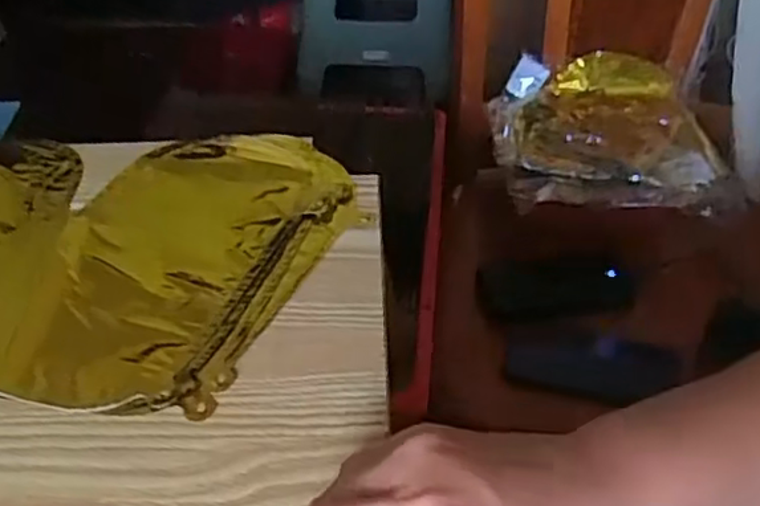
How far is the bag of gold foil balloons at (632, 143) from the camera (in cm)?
88.3
